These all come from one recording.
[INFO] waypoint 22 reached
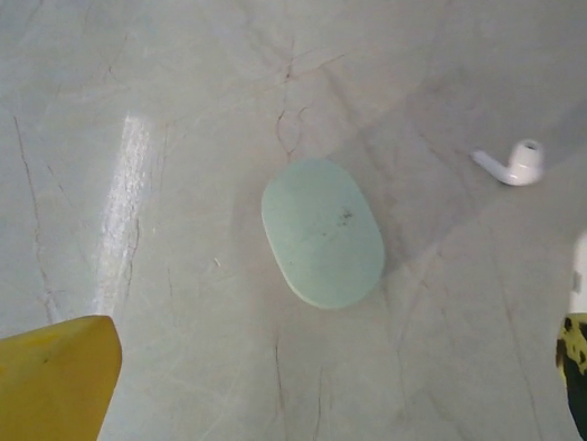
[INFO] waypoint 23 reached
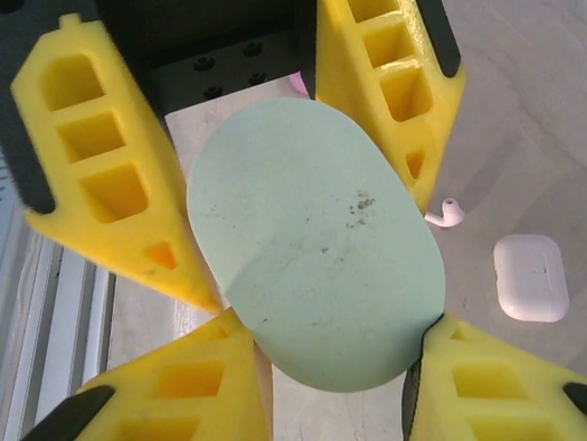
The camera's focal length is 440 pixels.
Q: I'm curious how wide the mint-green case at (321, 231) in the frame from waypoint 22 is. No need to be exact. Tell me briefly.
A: The mint-green case at (321, 231) in the frame from waypoint 22: about 4cm.
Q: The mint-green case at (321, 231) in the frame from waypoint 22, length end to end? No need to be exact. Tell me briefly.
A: Around 6cm long.
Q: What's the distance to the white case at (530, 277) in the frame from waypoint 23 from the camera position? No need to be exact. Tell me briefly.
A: Its depth is about 29cm.
